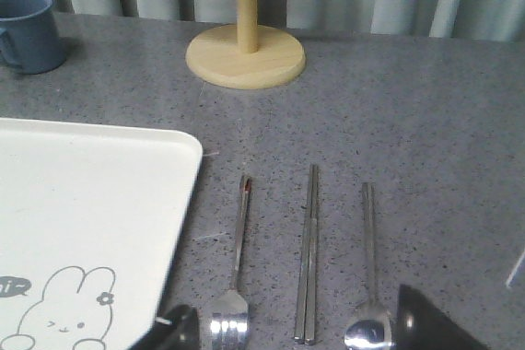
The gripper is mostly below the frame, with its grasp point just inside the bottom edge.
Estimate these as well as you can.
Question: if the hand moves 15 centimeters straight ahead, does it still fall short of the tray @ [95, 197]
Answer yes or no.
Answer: Yes

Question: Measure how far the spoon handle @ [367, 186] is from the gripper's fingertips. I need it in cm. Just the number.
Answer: 31.8

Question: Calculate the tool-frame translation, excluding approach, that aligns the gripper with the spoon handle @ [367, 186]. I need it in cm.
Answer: right by 6.5; down by 5.6

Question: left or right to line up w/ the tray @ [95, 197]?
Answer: left

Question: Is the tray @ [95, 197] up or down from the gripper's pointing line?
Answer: down

